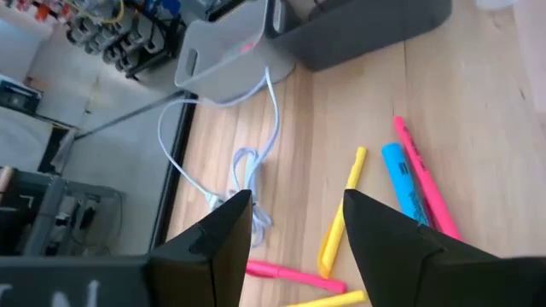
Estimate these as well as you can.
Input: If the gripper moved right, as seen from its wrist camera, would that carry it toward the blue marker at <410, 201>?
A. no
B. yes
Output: B
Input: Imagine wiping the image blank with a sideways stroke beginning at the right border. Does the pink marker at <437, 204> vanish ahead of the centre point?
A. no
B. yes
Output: B
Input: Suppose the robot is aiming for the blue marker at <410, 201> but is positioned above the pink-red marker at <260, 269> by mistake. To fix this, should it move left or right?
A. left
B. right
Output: B
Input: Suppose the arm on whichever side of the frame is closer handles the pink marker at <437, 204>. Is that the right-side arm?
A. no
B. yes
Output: B
